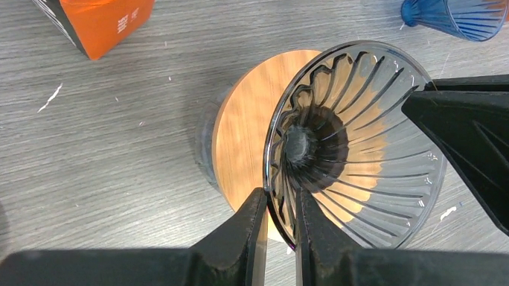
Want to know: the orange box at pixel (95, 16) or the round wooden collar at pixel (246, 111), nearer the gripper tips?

the round wooden collar

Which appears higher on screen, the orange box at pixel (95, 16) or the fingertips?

the orange box at pixel (95, 16)

